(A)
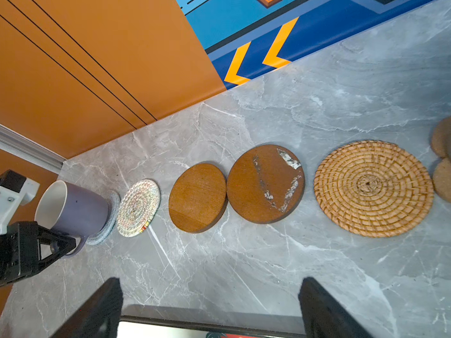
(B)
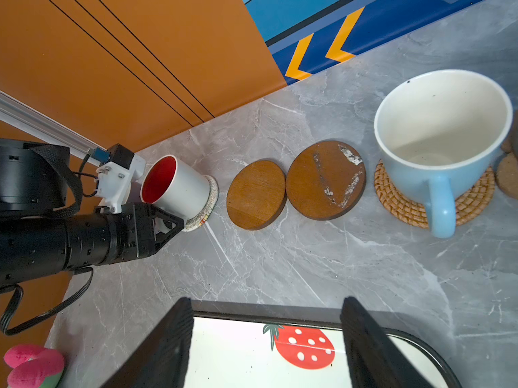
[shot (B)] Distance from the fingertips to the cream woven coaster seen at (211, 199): 33.1 centimetres.
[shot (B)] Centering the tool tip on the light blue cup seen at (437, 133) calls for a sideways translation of 16.6 centimetres right.
